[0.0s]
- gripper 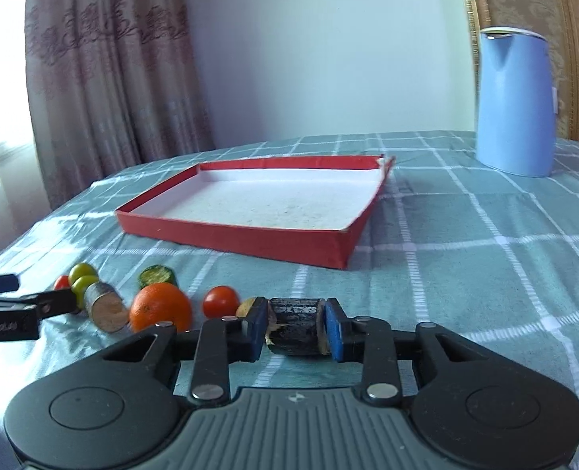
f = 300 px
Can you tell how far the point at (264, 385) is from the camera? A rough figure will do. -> 0.15 m.
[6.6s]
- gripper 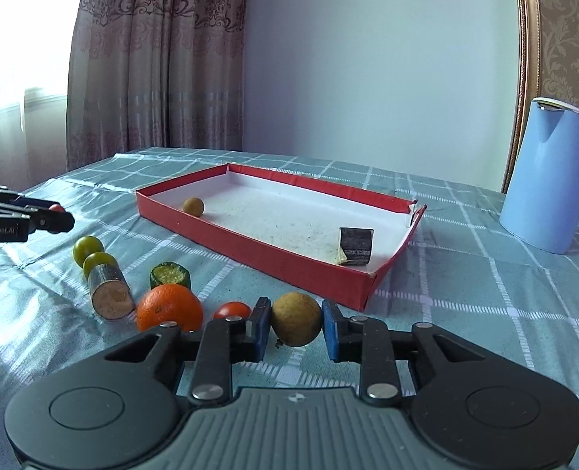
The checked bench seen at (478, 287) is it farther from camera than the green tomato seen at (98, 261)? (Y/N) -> Y.
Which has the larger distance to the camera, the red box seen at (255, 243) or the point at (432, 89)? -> The point at (432, 89).
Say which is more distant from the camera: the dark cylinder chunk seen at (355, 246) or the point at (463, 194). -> The point at (463, 194).
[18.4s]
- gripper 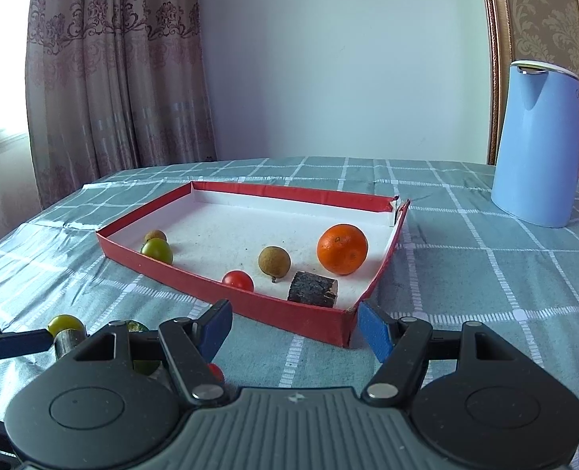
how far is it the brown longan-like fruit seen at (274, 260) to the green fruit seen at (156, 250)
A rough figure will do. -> 0.12 m.
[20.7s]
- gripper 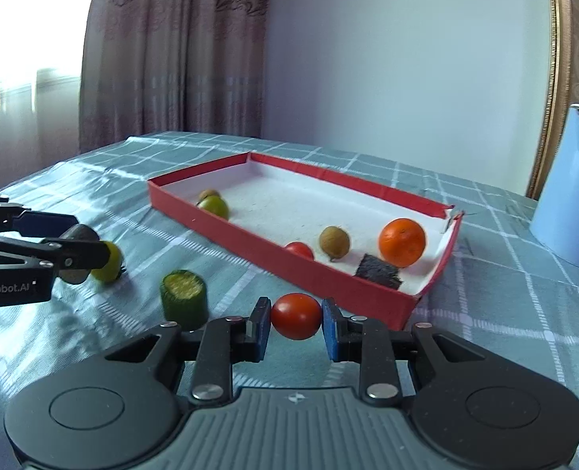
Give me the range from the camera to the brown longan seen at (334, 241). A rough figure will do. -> 0.26 m.
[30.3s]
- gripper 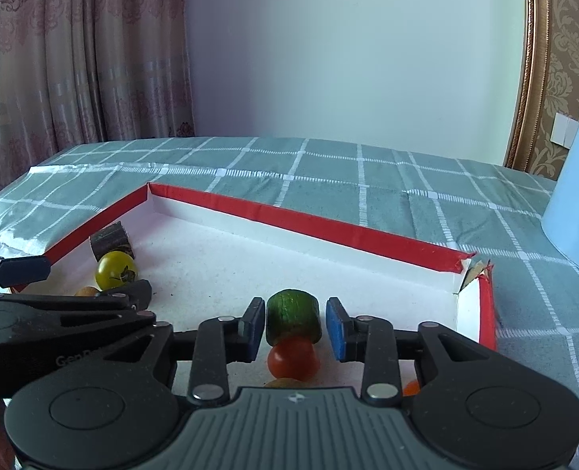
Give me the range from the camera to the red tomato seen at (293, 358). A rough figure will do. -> 0.14 m.
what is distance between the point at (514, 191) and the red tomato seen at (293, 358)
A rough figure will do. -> 0.44 m.
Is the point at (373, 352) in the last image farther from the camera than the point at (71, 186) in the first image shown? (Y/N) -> N.
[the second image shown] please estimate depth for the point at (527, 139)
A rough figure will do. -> 0.35 m.
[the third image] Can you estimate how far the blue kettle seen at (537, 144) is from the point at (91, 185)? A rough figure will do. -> 0.92 m.
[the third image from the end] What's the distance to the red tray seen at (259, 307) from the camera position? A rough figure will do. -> 0.21 m.
